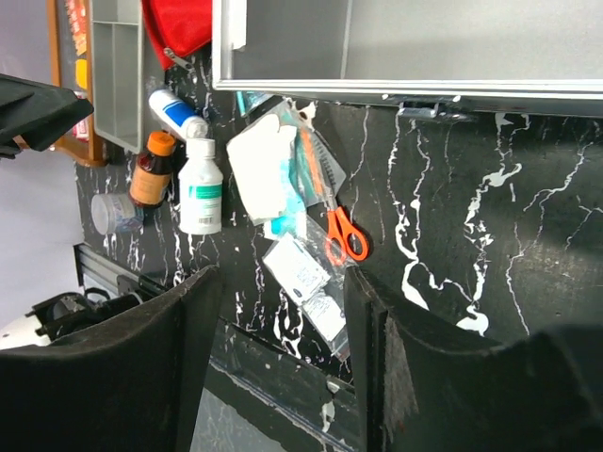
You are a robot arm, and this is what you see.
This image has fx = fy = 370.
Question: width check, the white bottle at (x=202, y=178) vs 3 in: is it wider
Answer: No.

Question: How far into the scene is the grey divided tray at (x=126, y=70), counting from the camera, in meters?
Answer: 0.486 m.

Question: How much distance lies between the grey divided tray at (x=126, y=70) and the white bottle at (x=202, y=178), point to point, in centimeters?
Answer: 22.9 cm.

